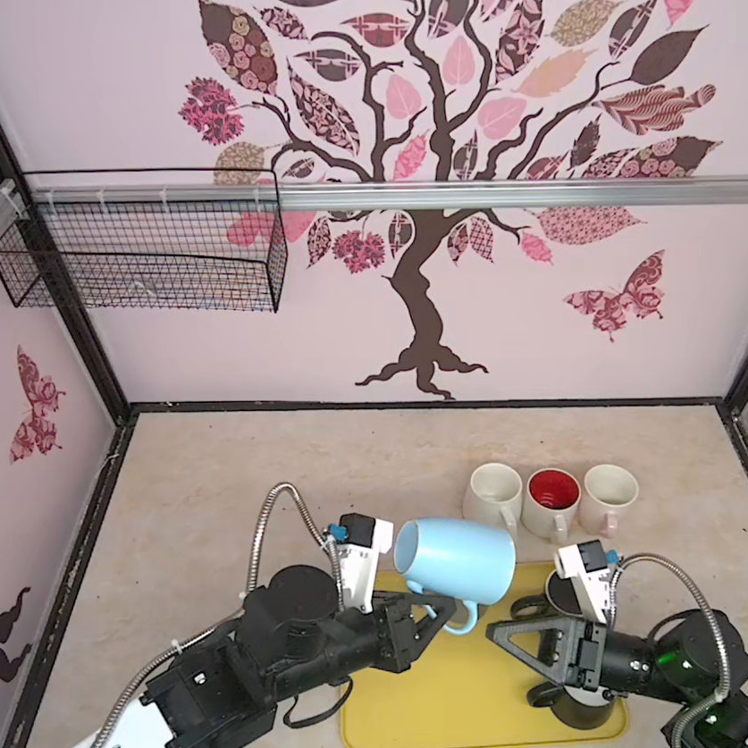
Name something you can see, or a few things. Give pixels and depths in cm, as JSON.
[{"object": "pale pink mug", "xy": [610, 491], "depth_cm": 101.5}, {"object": "black wire basket", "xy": [95, 233], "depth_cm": 96.1}]
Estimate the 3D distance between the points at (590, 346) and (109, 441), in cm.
92.4
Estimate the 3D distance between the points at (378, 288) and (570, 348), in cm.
37.3
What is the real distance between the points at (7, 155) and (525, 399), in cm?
91.8
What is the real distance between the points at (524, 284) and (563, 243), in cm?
9.2
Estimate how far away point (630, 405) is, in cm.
122.1
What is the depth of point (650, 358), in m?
1.21
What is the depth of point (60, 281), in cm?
102.3
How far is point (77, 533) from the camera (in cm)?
111.1
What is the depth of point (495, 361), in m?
1.23
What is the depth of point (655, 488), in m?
1.11
